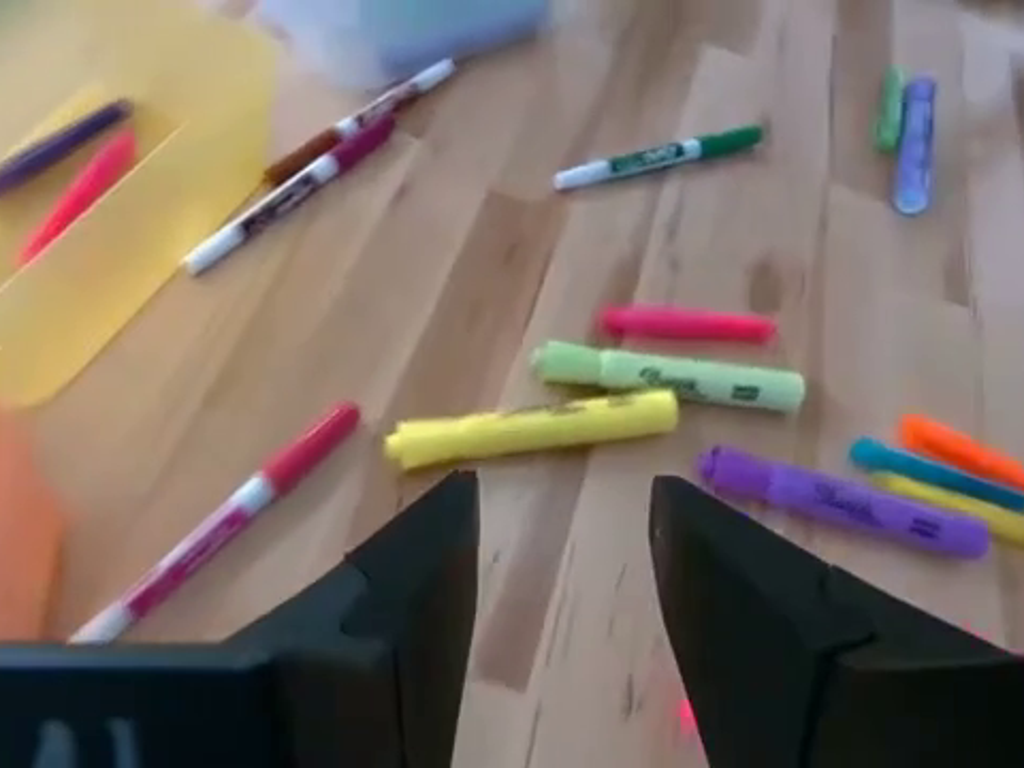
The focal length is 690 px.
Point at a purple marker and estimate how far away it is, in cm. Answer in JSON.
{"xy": [816, 493], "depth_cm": 28.1}
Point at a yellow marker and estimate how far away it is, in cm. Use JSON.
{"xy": [634, 414], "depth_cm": 28.6}
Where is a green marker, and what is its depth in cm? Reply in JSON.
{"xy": [715, 146], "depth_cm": 39.4}
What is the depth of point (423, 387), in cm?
29.7
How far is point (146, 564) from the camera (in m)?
0.245
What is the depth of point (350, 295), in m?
0.315
